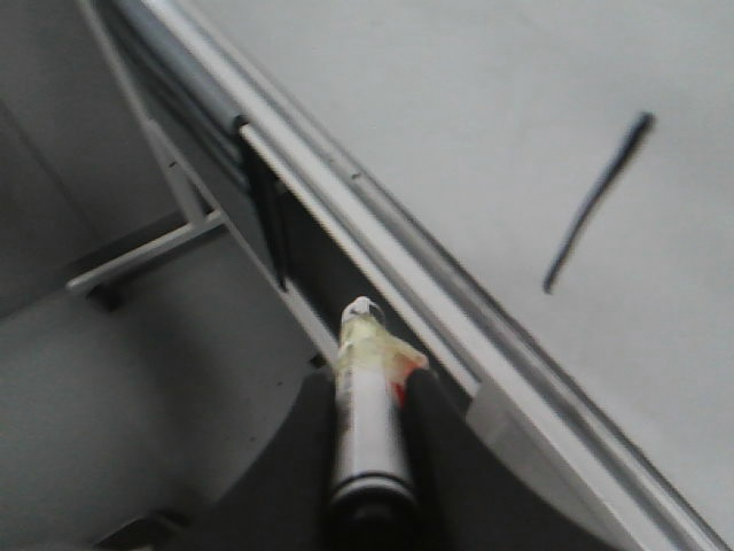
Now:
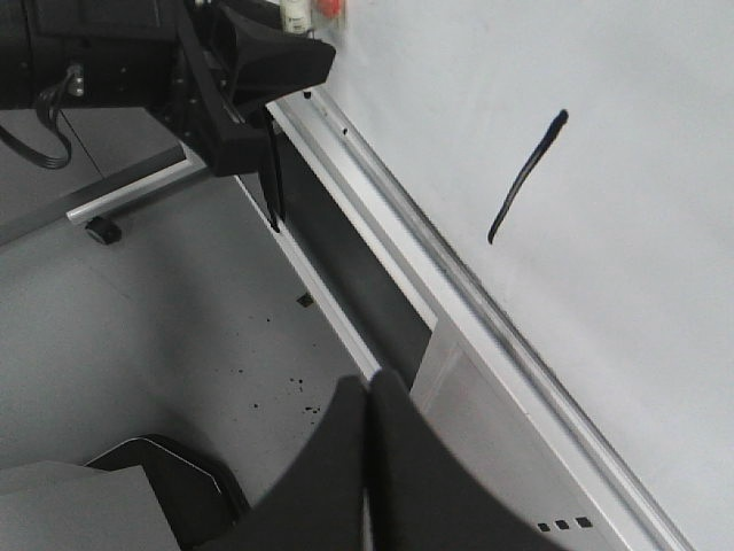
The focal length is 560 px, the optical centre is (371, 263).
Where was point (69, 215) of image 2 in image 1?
[69, 284]
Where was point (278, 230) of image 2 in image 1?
[285, 289]
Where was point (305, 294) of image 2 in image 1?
[317, 355]
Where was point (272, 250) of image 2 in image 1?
[279, 309]
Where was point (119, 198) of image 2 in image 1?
[121, 264]
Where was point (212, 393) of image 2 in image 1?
[222, 466]
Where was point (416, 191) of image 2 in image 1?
[446, 235]
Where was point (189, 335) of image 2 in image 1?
[196, 405]
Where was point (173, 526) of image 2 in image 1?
out of view
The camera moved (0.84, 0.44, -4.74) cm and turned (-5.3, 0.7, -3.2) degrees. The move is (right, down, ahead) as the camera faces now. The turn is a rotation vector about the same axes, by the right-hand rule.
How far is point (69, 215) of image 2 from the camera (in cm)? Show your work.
In image 1: (69, 284)
Lens distortion: small
With the camera's turn undone = (69, 284) rotated by (5.3, -0.7, 3.2) degrees = (60, 215)
Parallax in x = 60 − 69 = -9 px, too small to triangulate
Depth ≈ 120.4 cm
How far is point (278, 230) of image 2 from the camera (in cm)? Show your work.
In image 1: (285, 289)
Lens distortion: small
With the camera's turn undone = (285, 289) rotated by (5.3, -0.7, 3.2) degrees = (278, 232)
Parallax in y = 232 − 230 = 2 px, too small to triangulate
Depth ≈ 75.8 cm
